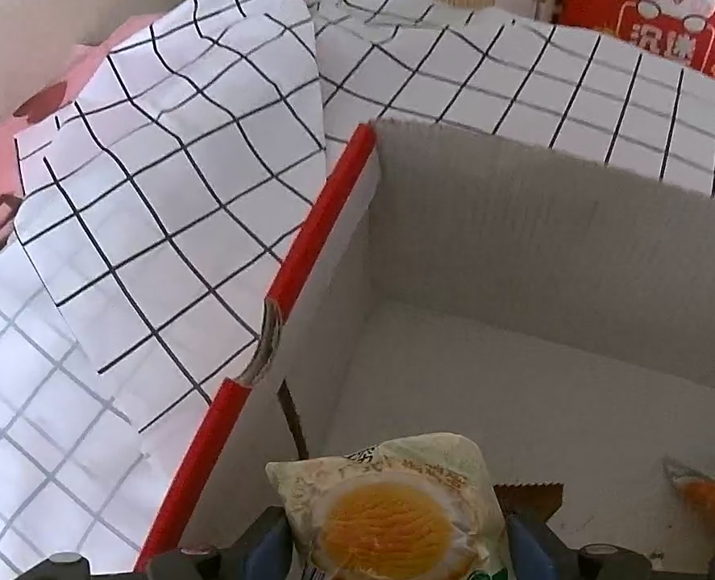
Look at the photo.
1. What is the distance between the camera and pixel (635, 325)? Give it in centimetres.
25.6 centimeters.
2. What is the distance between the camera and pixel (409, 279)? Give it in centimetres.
28.7 centimeters.
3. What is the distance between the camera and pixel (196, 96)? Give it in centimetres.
38.6 centimeters.
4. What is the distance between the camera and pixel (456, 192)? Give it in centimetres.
24.2 centimeters.
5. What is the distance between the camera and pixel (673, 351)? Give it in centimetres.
25.9 centimeters.
